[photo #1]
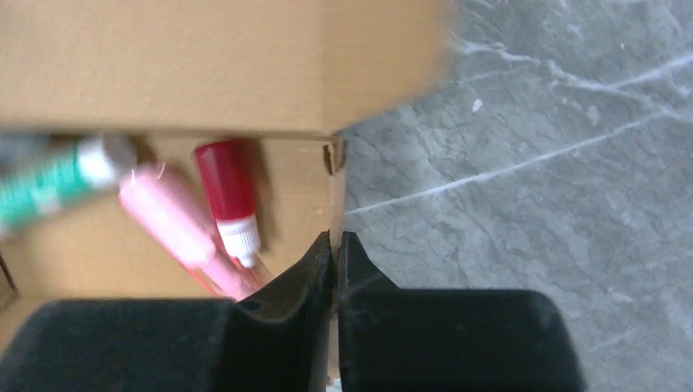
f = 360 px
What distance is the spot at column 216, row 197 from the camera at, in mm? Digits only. 157
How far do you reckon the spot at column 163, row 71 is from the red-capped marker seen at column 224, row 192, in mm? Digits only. 58
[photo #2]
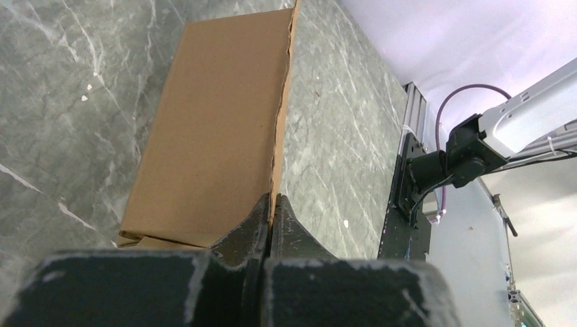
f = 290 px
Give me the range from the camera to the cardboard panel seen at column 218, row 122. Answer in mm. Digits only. 187
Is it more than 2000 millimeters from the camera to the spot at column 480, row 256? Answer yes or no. No.
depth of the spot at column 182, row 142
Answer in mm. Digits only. 186
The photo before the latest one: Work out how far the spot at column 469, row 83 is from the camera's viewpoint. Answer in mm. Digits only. 157
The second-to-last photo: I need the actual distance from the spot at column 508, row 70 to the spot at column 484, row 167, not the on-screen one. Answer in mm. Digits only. 44
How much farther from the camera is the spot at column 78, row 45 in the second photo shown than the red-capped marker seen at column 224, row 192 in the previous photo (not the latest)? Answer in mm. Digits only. 71
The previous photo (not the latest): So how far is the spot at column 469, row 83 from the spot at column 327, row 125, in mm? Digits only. 66
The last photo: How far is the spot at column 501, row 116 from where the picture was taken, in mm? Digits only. 402
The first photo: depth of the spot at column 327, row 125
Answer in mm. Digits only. 160
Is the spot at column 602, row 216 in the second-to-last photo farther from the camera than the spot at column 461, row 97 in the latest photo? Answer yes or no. No.
